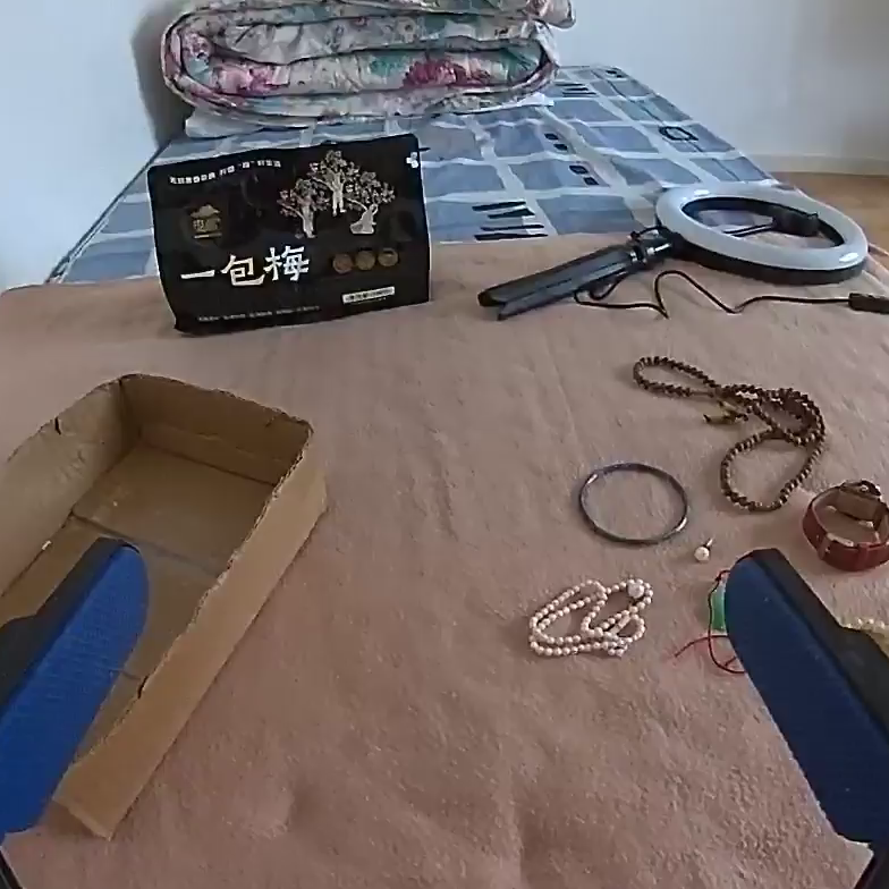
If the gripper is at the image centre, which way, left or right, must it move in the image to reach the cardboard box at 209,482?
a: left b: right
a: left
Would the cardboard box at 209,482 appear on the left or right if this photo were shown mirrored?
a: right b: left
a: right
